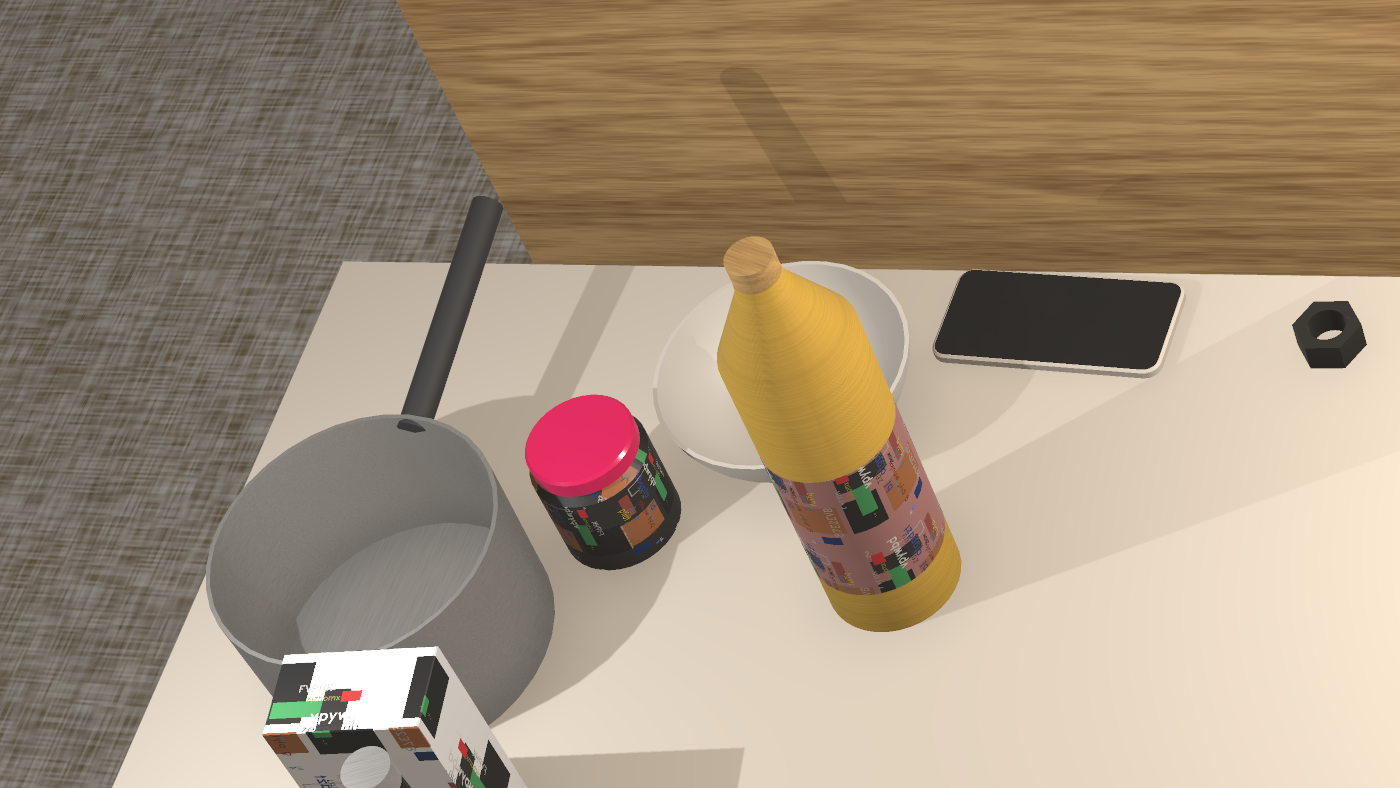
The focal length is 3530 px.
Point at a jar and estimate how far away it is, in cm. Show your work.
Pixel: (602, 482)
Edges: (561, 404), (642, 561)
Size in the image = sqrt((642 - 561)**2 + (561 - 404)**2) = 177 px
Actual size ~ 11.6 cm
Depth = focal length * actual size / size in the image = 3530 * 11.6 / 177 = 231.3 cm
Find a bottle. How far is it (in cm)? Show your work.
Pixel: (834, 444)
Edges: (763, 463), (894, 400)
Size in the image = sqrt((894 - 763)**2 + (463 - 400)**2) = 145 px
Actual size ~ 8.7 cm
Depth = focal length * actual size / size in the image = 3530 * 8.7 / 145 = 211.8 cm
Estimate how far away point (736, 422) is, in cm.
235.2
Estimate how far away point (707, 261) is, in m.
2.82
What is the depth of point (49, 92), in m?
4.18
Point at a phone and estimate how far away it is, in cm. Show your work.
Pixel: (1060, 323)
Edges: (945, 313), (1174, 331)
Size in the image = sqrt((1174 - 945)**2 + (331 - 313)**2) = 230 px
Actual size ~ 15.9 cm
Depth = focal length * actual size / size in the image = 3530 * 15.9 / 230 = 244.0 cm
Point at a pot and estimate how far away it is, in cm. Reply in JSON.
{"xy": [390, 534], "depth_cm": 238.7}
